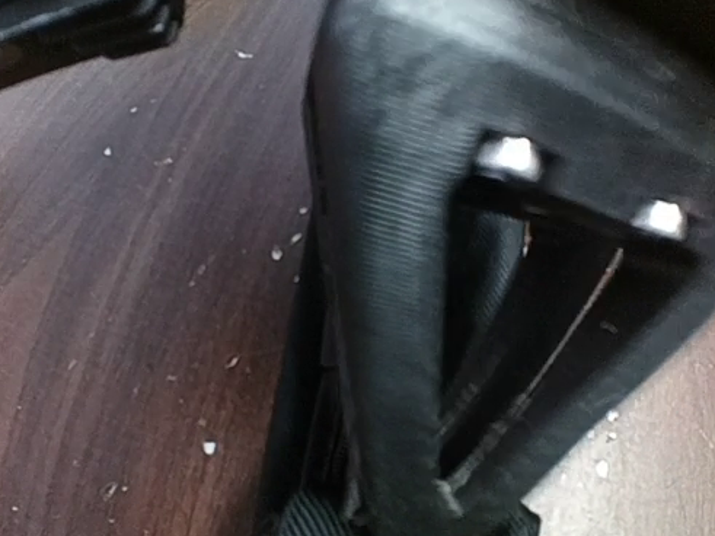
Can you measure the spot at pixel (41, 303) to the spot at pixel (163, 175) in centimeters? about 5.5 centimeters
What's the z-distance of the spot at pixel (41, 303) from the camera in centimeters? about 12.4 centimeters
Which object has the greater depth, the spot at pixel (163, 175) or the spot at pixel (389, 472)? the spot at pixel (163, 175)
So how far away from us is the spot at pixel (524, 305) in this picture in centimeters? about 6.4 centimeters
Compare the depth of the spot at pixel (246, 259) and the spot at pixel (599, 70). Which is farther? the spot at pixel (246, 259)
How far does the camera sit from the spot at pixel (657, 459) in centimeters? about 10.4 centimeters
